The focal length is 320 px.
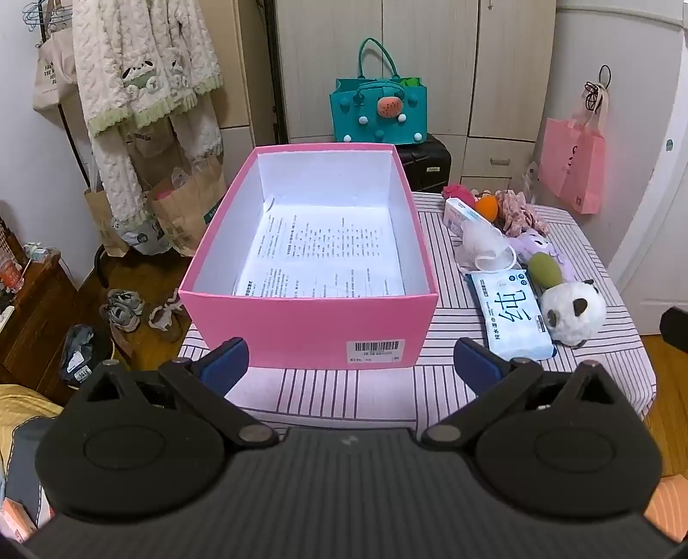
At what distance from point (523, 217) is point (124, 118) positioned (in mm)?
891

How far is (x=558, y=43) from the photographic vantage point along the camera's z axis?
2.628ft

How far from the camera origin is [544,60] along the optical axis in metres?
0.858

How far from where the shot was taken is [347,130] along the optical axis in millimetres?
910

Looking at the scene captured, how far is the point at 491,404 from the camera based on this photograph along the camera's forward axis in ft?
0.219

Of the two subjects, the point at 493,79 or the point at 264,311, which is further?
the point at 493,79

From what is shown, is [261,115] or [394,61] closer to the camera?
[394,61]

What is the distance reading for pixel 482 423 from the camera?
0.060m

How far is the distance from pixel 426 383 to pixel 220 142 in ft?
4.007

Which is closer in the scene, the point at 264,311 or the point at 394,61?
the point at 264,311

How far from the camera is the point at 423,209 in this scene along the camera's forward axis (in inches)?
19.23

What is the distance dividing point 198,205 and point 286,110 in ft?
1.492

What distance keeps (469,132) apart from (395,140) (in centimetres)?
38.3

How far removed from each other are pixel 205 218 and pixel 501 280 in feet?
3.308

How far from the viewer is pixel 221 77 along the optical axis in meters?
0.911

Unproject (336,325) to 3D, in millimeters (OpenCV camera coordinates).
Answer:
(-8, 44, 242)

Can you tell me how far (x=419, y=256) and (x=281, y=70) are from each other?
3.118ft

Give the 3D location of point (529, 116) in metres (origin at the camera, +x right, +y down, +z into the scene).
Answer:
(0.738, -0.606, 1.035)

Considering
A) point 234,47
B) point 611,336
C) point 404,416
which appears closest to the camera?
point 404,416

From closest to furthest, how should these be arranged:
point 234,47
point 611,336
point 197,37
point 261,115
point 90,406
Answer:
point 90,406 → point 611,336 → point 197,37 → point 234,47 → point 261,115

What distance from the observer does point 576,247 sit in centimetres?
42.4

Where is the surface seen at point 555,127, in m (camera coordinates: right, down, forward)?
(0.724, -0.482, 0.858)

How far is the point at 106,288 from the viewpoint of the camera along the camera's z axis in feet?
3.973
